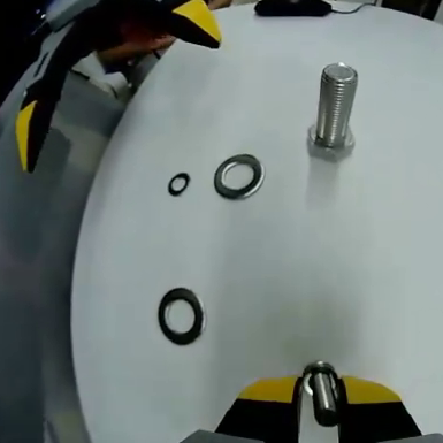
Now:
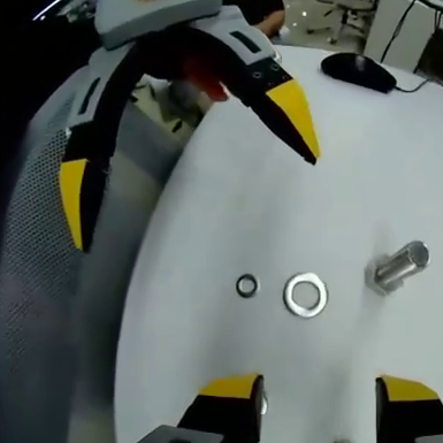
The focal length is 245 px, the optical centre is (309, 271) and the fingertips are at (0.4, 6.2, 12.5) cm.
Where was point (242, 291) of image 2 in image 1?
[174, 190]
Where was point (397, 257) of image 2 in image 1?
[321, 87]
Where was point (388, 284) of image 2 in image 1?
[335, 143]
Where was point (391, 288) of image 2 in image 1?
[341, 150]
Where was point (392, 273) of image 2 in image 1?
[330, 119]
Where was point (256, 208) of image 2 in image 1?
[192, 119]
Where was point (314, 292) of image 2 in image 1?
[249, 171]
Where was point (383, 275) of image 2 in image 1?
[321, 129]
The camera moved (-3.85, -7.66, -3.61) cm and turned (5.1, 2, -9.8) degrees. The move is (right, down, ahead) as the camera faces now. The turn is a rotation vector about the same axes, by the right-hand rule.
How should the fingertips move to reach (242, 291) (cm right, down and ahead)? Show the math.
Same point in image 1: (174, 190)
Lens distortion: too large to triangulate
Depth by eye ~ 18.8 cm
Right of the camera ~ -5.3 cm
Down from the camera ~ 1.5 cm
From the fingertips = (right, down, depth) - fingertips = (-5.3, 1.5, 18.8) - (0.4, 6.2, 12.5) = (-5.7, -4.7, 6.3) cm
Between the fingers? no
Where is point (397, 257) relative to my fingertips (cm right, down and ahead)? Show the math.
Same point in image 1: (321, 87)
Lens distortion: too large to triangulate
Depth by eye ~ 15.2 cm
Right of the camera ~ 5.7 cm
Down from the camera ~ -1.0 cm
From the fingertips = (right, down, depth) - fingertips = (5.7, -1.0, 15.2) - (0.4, 6.2, 12.5) = (5.3, -7.2, 2.7) cm
Between the fingers? no
